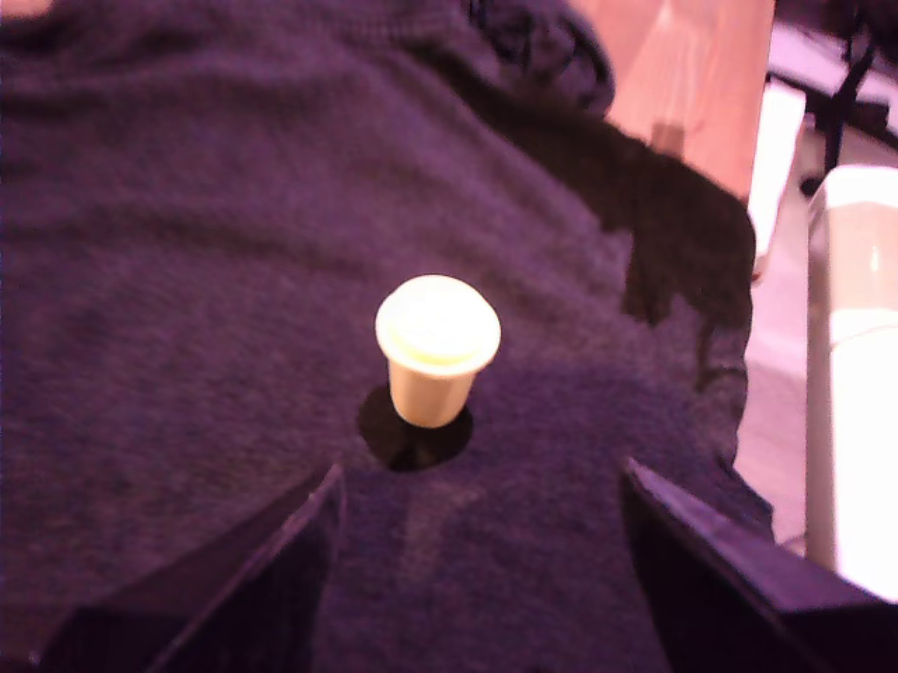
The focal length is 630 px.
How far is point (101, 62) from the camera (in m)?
0.288
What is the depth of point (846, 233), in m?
0.298
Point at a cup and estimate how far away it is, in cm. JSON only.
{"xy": [438, 330], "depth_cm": 18.3}
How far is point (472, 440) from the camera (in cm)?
20.4
